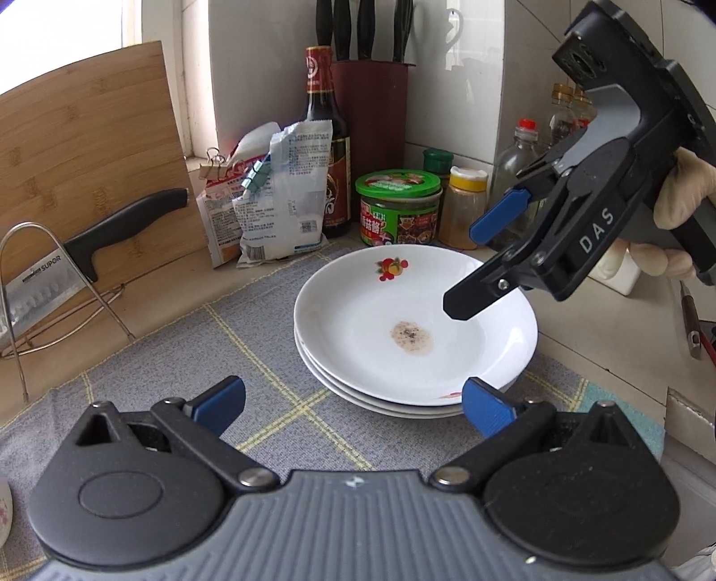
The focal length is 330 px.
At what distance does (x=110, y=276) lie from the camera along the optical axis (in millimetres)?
255

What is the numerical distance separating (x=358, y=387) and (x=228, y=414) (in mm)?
87

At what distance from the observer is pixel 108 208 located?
0.807ft

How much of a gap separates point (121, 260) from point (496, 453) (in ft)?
1.072

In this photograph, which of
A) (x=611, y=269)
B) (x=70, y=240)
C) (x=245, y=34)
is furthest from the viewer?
(x=245, y=34)

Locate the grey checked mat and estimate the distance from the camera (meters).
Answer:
(179, 385), 0.237 meters

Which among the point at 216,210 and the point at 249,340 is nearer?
the point at 249,340

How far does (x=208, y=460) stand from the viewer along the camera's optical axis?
0.216 ft

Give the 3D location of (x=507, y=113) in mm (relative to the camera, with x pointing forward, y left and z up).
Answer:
(349, -198, 241)

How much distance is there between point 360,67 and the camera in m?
0.340

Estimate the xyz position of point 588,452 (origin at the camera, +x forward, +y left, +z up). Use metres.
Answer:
(0.055, -0.052, -0.034)

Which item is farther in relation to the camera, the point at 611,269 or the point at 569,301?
the point at 569,301

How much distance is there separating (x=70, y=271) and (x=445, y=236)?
1.394 ft

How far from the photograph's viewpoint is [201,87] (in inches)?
13.58

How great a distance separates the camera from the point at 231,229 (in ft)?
1.211

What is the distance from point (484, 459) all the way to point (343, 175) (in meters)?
0.377

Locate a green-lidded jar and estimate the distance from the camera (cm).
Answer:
(398, 208), 35.9 cm

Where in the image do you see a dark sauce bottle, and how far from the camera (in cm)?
(340, 178), 38.7 cm

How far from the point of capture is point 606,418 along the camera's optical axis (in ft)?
0.231

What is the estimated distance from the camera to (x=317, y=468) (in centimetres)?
18.9
